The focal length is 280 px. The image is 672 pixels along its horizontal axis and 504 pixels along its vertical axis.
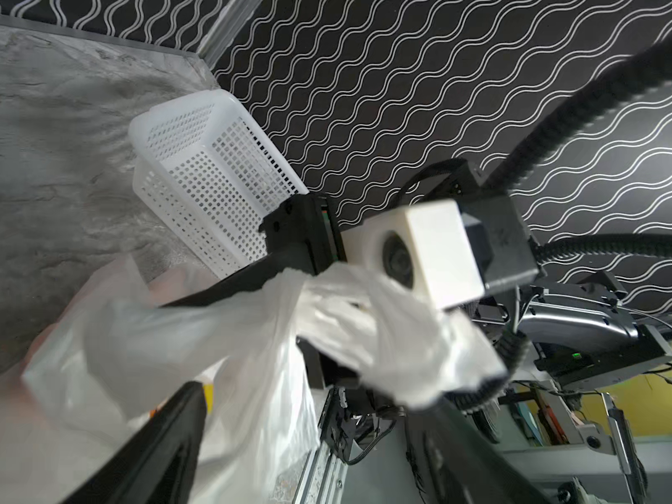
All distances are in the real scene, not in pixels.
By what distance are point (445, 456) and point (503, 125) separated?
63.8 centimetres

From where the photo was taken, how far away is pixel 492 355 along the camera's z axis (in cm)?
8.0

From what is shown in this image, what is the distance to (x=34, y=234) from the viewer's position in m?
0.263

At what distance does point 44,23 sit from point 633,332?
0.828 m

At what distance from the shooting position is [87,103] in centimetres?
35.6

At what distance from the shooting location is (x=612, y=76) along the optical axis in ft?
0.282

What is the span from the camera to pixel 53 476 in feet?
0.729

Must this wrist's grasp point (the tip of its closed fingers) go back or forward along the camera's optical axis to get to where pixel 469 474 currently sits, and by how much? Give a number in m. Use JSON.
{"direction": "back", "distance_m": 0.028}

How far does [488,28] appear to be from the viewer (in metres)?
0.522

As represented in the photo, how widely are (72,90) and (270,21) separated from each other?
45.3cm

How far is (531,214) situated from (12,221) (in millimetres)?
811

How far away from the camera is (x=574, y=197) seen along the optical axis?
0.586m

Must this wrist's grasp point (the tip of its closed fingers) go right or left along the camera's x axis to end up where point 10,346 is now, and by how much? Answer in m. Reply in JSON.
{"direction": "left", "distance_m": 0.279}

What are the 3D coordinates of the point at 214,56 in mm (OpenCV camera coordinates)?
(-313, -468, 674)

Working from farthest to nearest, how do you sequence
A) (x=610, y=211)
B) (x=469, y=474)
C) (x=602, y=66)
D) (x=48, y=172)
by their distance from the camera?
1. (x=610, y=211)
2. (x=602, y=66)
3. (x=48, y=172)
4. (x=469, y=474)

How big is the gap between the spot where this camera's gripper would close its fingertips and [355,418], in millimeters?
534

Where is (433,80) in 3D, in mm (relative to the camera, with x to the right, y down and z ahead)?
(192, -324, 576)

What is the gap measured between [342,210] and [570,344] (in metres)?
0.514

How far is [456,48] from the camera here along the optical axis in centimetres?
54.6

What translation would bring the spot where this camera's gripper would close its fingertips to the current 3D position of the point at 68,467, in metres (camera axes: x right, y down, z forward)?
(-0.223, 0.129, 0.133)

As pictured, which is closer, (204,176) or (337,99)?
(204,176)

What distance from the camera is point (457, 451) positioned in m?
0.074

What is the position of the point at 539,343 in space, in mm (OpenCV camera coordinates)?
(218, 92, 333)

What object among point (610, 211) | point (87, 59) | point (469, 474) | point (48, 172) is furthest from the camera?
point (610, 211)

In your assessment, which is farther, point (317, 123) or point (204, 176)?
point (317, 123)

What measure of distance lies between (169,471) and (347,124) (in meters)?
0.675
